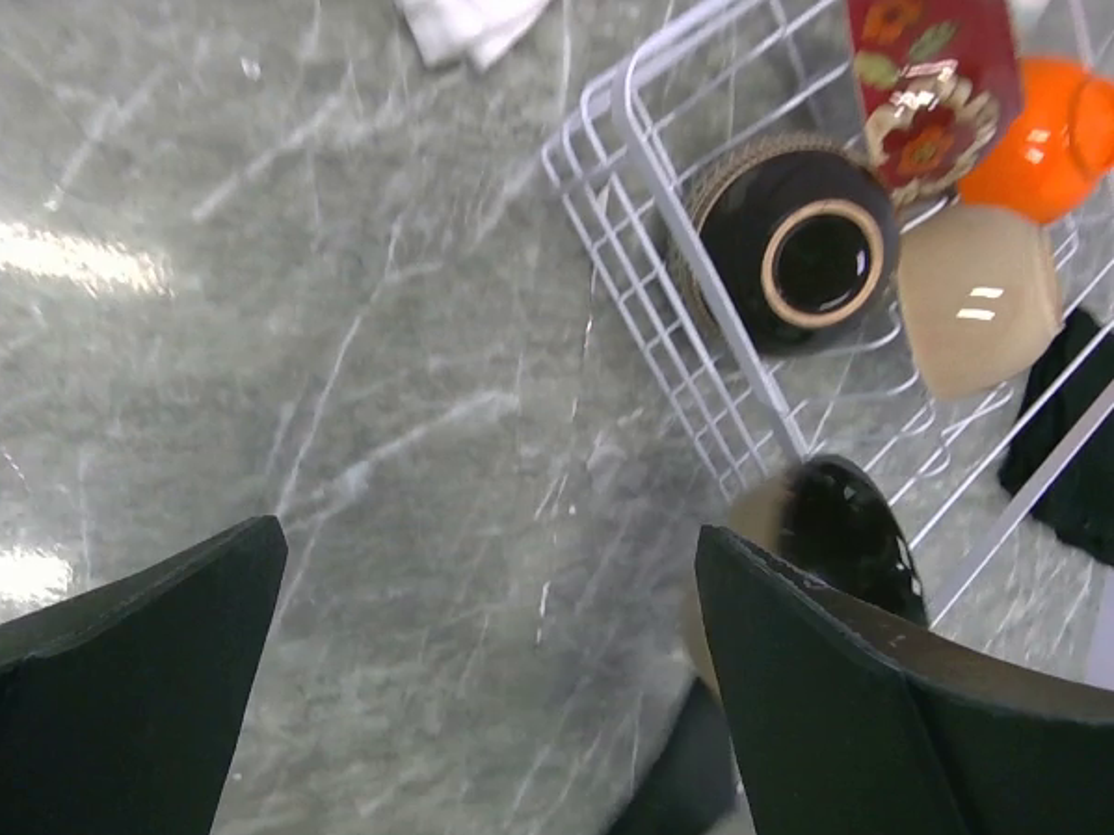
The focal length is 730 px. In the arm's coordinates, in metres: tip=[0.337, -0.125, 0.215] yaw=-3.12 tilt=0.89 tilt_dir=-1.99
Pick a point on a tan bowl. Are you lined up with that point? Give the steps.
Tan bowl: at (979, 287)
Spot straight below the gripper: (295, 446)
Offset right in the picture ~ 0.320 m
Offset up in the picture ~ 0.082 m
Picture right, in the arm's axes = (cos(yaw), sin(yaw)) = (cos(-3.12), sin(-3.12)) = (-1.000, -0.022)
Picture up, in the arm's axes = (-sin(yaw), cos(yaw)) = (0.022, -1.000)
Move = offset right * picture right + offset up * picture up = 0.320 * (-1.000, -0.022) + 0.082 * (0.022, -1.000) = (-0.318, -0.089) m
Goal = tip + move = (0.337, -0.125) + (-0.318, -0.089) = (0.019, -0.214) m
Length of the move = sqrt((-0.318)**2 + (-0.089)**2) = 0.330 m
Lined up (within 0.02 m)? 0.330 >= 0.02, so no
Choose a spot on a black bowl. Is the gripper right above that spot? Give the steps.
Black bowl: at (793, 218)
Spot straight below the gripper: (295, 446)
Offset right in the picture ~ 0.187 m
Offset up in the picture ~ 0.102 m
Picture right, in the arm's axes = (cos(yaw), sin(yaw)) = (cos(-3.12), sin(-3.12)) = (-1.000, -0.022)
Picture up, in the arm's axes = (-sin(yaw), cos(yaw)) = (0.022, -1.000)
Move = offset right * picture right + offset up * picture up = 0.187 * (-1.000, -0.022) + 0.102 * (0.022, -1.000) = (-0.185, -0.106) m
Goal = tip + move = (0.337, -0.125) + (-0.185, -0.106) = (0.152, -0.231) m
Length of the move = sqrt((-0.185)**2 + (-0.106)**2) = 0.213 m
Lined up (within 0.02 m)? 0.213 >= 0.02, so no
